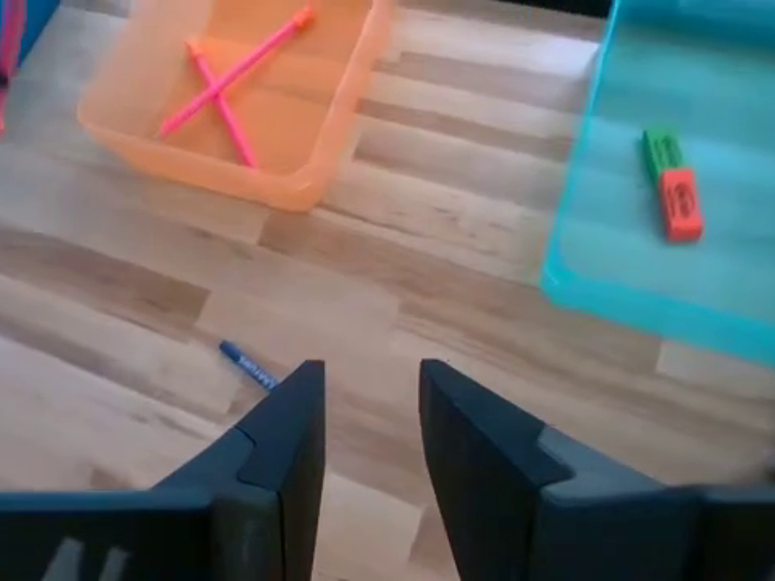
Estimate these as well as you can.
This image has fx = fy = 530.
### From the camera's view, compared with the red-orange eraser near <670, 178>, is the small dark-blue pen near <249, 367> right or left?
left

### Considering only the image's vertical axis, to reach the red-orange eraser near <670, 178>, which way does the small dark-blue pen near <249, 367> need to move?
up

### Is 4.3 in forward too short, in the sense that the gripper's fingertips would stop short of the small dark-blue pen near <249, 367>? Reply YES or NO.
YES

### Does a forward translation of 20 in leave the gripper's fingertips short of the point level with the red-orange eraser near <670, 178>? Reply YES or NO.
NO

